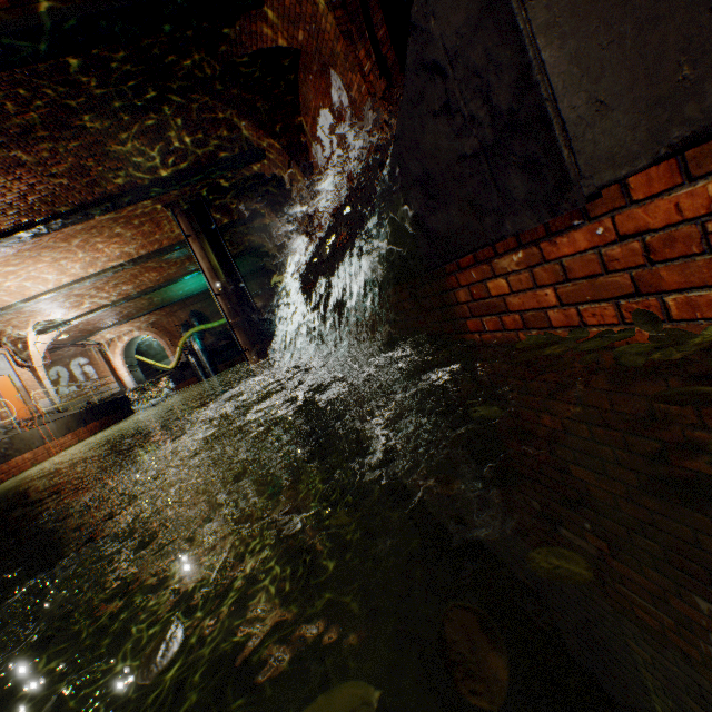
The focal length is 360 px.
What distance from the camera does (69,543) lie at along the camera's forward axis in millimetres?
11812

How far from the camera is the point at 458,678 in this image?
0.48 metres

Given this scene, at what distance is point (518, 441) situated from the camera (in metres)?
2.33

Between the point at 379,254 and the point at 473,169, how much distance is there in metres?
2.99

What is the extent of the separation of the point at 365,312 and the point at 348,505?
17.7 feet

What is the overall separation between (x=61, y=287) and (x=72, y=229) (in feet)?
13.5

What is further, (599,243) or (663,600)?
(663,600)

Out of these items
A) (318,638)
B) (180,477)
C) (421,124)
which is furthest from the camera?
(180,477)

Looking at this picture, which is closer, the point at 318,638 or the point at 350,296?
the point at 350,296

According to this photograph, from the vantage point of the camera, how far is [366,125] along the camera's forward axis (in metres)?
6.28

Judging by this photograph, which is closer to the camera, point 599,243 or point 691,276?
point 691,276

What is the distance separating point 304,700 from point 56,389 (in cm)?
3023

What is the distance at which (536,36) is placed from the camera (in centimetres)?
107

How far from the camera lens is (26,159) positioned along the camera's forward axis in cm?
732

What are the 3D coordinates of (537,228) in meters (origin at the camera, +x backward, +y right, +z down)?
(-1.45, 0.74, -0.52)

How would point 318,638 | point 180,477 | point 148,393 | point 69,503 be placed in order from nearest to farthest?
point 318,638 < point 69,503 < point 180,477 < point 148,393

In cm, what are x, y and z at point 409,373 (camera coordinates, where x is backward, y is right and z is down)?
(-430, 65, 21)

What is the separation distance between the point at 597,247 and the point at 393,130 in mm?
5636

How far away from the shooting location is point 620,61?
91cm

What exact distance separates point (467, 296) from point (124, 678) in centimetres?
953

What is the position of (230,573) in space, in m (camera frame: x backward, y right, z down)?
(-8.66, -3.05, 5.29)

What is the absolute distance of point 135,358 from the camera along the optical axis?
31.8 m

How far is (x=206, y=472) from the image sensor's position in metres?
18.0
